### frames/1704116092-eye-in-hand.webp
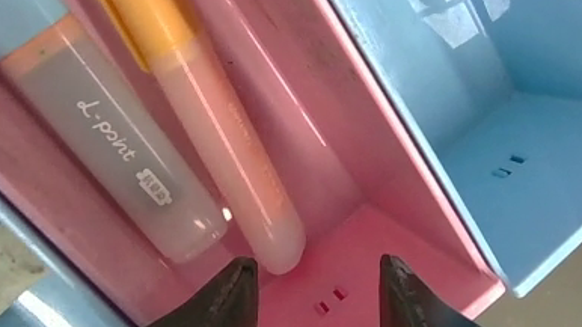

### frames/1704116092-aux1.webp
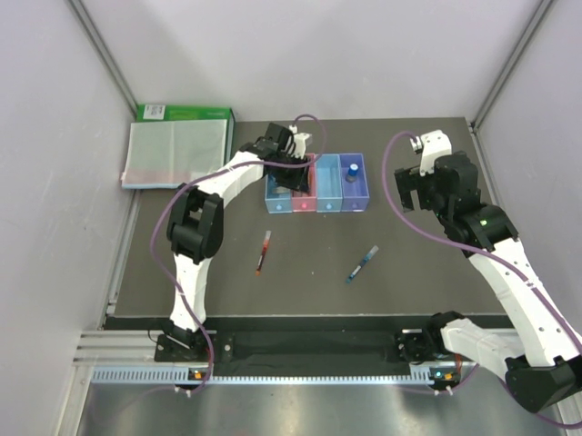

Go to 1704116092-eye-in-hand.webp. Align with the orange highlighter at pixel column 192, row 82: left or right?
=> Left
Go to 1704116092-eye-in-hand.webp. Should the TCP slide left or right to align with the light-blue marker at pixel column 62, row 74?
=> Left
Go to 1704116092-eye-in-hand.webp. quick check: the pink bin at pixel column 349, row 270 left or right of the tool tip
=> Right
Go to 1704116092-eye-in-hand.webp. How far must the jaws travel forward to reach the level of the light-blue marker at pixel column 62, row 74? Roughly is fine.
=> 42 millimeters
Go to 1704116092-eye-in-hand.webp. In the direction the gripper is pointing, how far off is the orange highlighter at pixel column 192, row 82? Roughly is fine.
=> 46 millimeters
